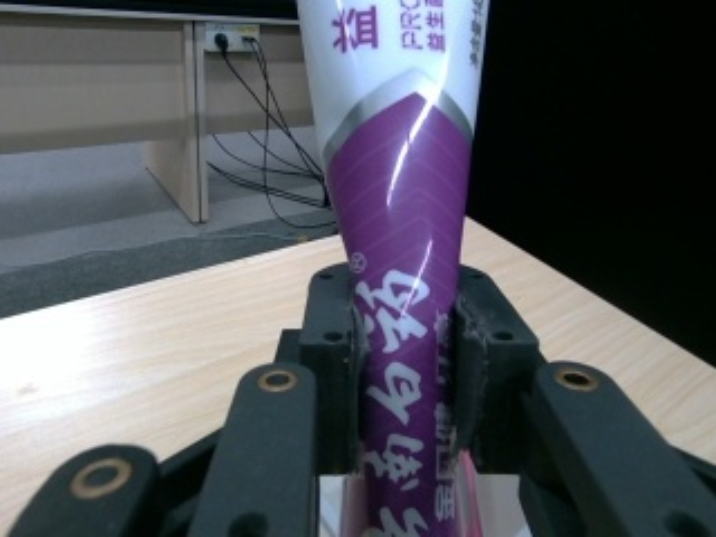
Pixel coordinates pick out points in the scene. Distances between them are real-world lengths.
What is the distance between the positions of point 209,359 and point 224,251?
4.401 ft

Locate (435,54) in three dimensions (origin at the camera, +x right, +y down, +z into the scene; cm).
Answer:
(1.3, -3.6, 8.2)

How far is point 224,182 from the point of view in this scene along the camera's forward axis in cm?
207.6

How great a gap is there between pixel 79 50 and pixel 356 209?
59.99 inches

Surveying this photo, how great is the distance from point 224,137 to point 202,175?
546 millimetres

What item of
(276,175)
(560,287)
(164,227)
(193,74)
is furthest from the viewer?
(276,175)

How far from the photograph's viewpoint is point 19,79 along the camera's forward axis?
4.083 ft

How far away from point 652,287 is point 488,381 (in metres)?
0.952

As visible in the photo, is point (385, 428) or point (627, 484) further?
point (385, 428)

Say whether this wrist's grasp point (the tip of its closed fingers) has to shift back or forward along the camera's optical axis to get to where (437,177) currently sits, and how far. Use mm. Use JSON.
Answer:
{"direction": "back", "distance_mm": 31}

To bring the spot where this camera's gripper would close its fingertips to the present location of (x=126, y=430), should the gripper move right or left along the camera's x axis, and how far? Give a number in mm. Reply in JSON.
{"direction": "left", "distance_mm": 159}

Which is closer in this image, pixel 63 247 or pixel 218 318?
pixel 218 318

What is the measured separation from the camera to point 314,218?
6.377 feet

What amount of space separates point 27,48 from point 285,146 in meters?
1.100

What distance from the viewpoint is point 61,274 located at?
1.432 meters

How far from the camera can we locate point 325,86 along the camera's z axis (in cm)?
8.6

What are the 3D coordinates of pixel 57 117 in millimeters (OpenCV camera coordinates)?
(-835, -419, 1338)

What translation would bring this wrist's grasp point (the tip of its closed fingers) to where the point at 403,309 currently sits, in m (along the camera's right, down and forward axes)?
(-0.002, -0.001, -0.033)

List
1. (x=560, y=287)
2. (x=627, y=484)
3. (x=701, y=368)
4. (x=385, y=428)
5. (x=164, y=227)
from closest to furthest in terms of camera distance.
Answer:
(x=627, y=484) < (x=385, y=428) < (x=701, y=368) < (x=560, y=287) < (x=164, y=227)

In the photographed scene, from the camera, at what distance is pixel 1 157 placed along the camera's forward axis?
197.5 cm

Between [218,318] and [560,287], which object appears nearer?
[218,318]

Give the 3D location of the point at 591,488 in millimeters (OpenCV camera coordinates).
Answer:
(24, 23, 50)

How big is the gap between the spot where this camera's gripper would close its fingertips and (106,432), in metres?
0.276

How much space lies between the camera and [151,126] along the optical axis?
149.4 cm

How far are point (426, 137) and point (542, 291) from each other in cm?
47.9

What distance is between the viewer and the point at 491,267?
0.546 m

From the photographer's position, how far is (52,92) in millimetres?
1301
